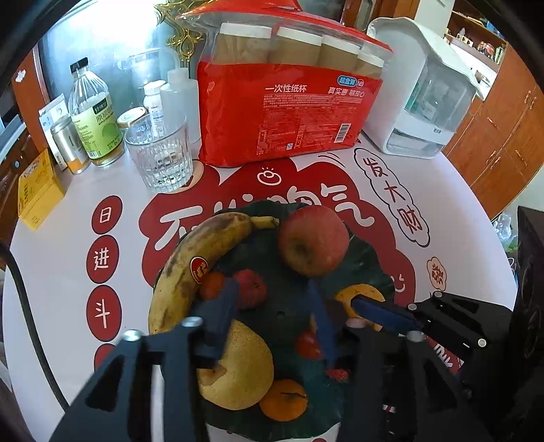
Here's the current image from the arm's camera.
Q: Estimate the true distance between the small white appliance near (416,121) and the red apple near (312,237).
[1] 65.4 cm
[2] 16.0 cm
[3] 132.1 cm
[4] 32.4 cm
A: [4] 32.4 cm
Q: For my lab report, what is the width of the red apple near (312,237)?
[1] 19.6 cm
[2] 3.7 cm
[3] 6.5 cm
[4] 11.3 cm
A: [3] 6.5 cm
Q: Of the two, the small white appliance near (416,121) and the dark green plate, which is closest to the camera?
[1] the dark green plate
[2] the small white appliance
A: [1] the dark green plate
